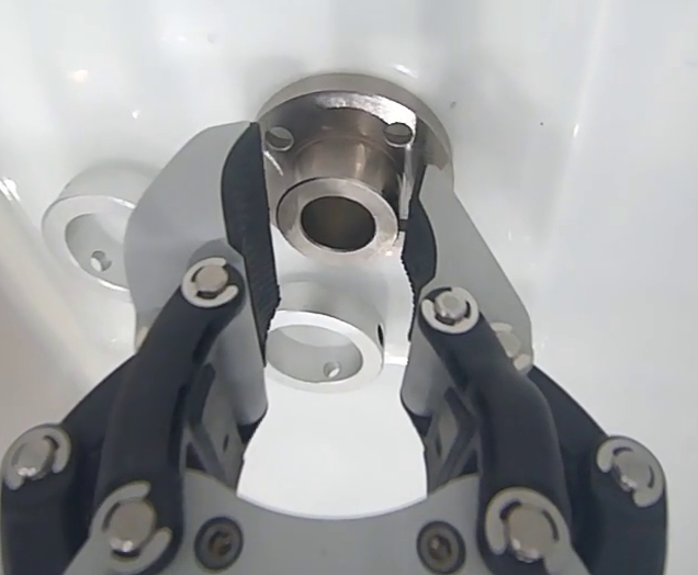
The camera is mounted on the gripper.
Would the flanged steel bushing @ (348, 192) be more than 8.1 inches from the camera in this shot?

no

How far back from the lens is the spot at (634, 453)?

3.1 inches

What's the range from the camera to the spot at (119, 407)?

3.0 inches

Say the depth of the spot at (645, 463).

3.1 inches

